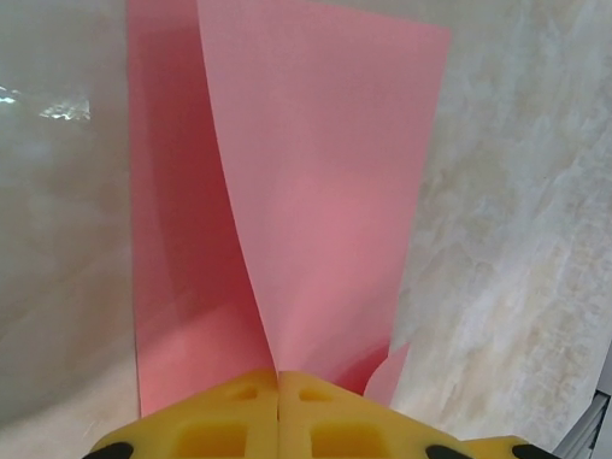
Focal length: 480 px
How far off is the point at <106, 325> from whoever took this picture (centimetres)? That's 9 centimetres.
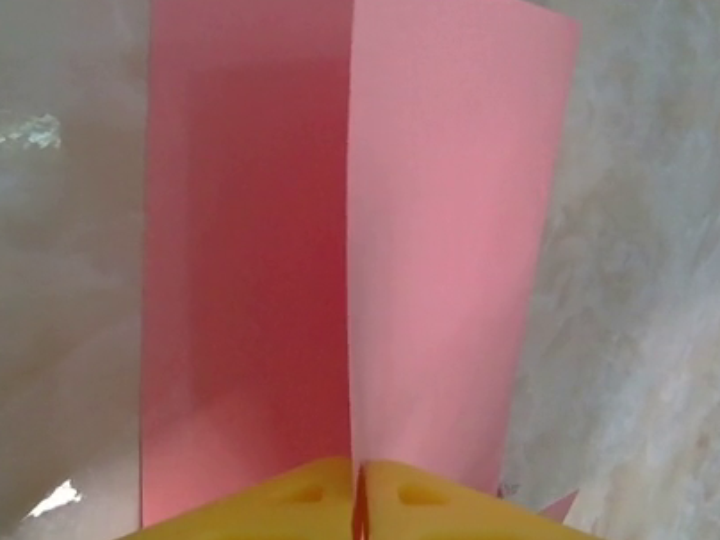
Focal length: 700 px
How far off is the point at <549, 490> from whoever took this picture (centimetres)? That's 20 centimetres.
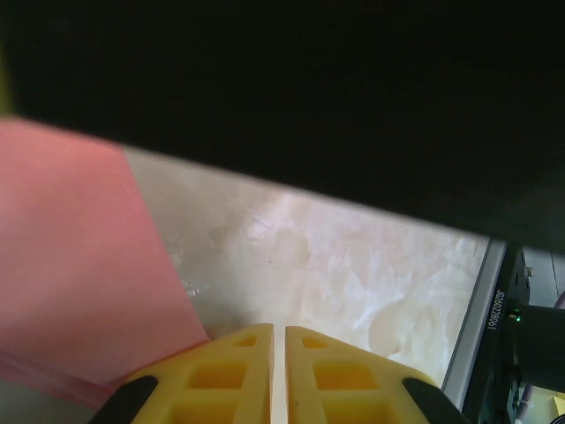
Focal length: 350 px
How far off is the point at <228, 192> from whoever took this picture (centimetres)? That's 10 centimetres.
